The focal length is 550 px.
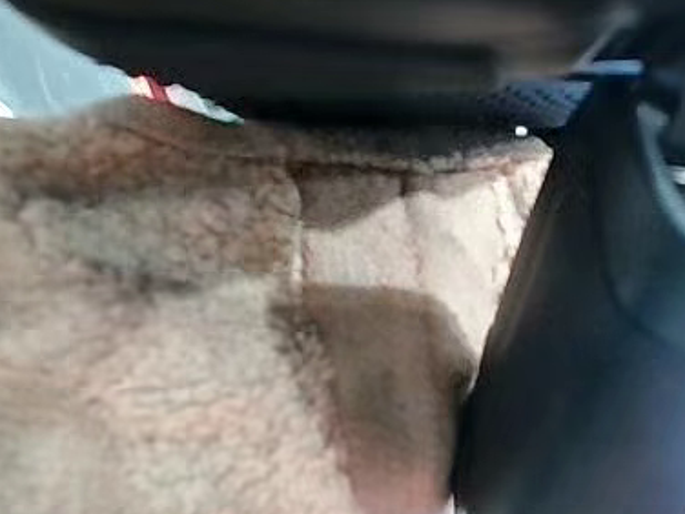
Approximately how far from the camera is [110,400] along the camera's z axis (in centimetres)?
8.2

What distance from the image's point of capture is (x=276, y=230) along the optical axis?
7.6 cm

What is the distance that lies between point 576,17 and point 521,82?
0.042 ft

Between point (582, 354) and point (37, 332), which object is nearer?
point (582, 354)

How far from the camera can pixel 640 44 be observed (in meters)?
0.056

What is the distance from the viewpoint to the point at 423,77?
67 millimetres

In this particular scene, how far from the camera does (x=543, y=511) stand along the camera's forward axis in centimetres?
7.2

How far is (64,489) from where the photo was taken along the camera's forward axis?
7.8 cm

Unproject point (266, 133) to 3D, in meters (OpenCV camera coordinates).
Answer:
(-0.009, -0.016, 0.074)

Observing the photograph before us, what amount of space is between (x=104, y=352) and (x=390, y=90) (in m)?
0.053

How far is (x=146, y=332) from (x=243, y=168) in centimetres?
2.8

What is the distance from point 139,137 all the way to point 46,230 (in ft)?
0.060

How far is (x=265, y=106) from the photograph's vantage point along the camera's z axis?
0.074 m

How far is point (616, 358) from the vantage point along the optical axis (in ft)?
0.191

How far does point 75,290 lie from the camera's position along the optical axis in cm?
8.4

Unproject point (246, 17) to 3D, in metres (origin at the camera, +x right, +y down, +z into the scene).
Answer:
(-0.010, -0.025, 0.061)

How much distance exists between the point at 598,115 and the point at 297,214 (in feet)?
0.131

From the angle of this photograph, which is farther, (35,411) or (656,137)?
(35,411)

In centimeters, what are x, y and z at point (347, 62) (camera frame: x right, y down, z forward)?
(0.1, -2.3, 6.6)

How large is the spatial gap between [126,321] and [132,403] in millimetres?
11
